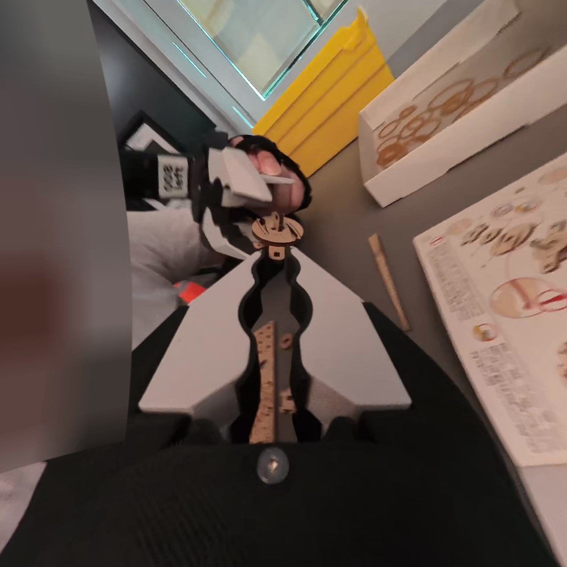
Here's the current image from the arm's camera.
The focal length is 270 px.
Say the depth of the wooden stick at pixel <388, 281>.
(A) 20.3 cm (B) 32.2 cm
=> A
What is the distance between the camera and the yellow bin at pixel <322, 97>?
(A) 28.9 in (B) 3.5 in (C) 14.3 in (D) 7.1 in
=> C
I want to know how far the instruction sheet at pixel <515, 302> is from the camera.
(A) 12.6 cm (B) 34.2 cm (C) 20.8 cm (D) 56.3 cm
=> A
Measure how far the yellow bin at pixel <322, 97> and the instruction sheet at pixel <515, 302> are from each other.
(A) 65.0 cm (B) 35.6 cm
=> B
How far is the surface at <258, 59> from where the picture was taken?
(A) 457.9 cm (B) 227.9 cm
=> B
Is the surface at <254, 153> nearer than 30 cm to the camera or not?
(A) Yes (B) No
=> A
